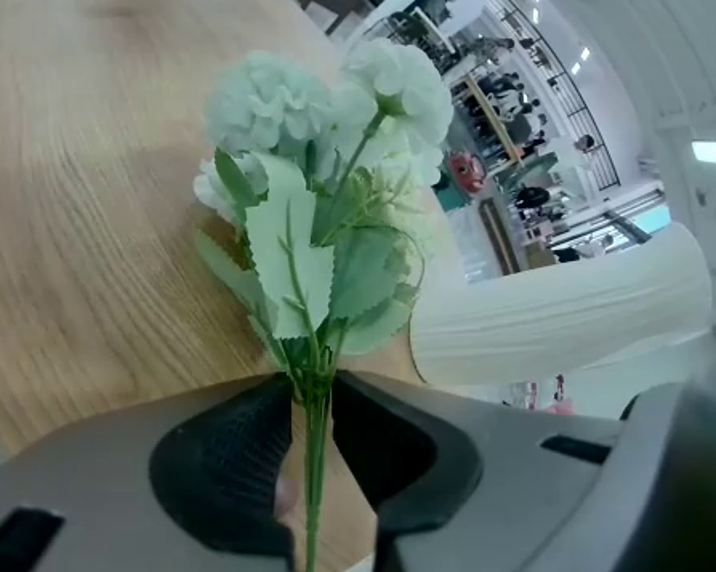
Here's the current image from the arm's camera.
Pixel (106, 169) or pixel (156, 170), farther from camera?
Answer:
pixel (156, 170)
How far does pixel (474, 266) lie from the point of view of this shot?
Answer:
226.3 cm
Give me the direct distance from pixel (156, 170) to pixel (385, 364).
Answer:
22.4 cm
